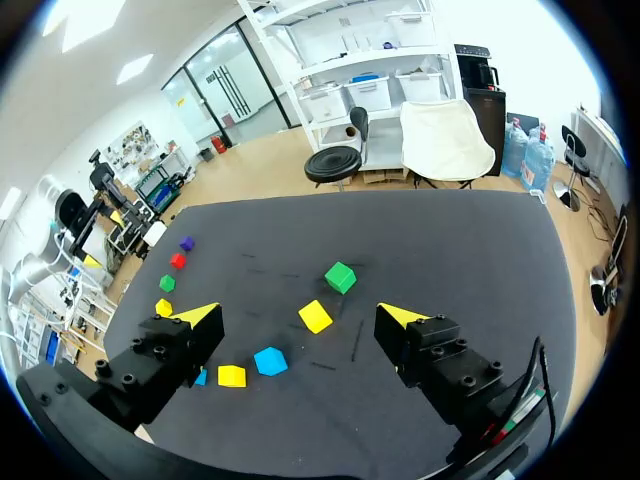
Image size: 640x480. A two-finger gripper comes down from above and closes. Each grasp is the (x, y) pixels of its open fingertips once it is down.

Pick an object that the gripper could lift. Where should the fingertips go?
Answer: [[330, 294], [353, 268]]

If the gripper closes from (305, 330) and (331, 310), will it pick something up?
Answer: Yes

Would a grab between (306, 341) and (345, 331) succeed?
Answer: No

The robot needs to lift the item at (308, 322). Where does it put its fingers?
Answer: [[303, 329], [333, 308]]

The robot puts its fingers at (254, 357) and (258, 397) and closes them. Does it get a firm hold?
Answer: No

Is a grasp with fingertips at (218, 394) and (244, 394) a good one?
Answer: No

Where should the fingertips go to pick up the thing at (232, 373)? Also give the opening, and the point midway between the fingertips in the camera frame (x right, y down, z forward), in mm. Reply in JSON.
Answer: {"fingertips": [[232, 359], [232, 396]], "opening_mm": 62, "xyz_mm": [-110, 219, 248]}

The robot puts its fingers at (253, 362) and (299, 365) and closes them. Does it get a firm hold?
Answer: Yes

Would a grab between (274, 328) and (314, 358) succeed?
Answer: No

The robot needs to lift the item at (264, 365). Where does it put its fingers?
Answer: [[254, 370], [297, 354]]

